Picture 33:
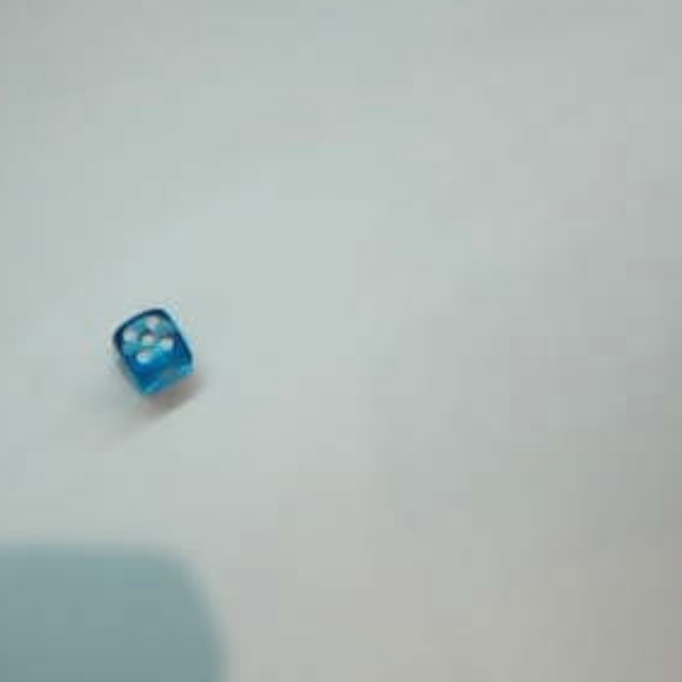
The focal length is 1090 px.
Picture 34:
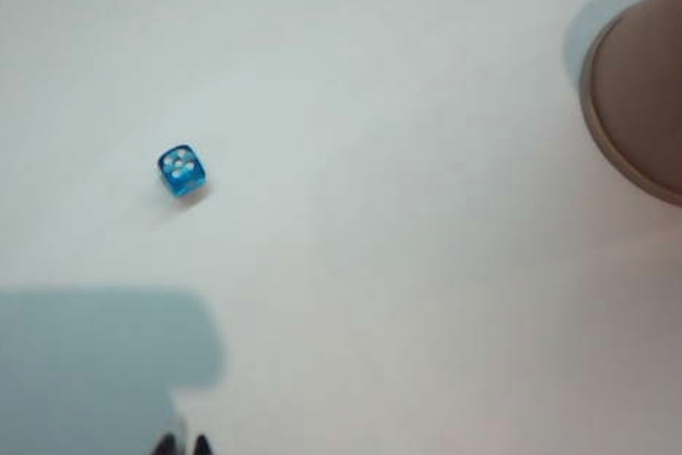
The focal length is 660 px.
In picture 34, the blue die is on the left.
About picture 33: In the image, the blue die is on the left.
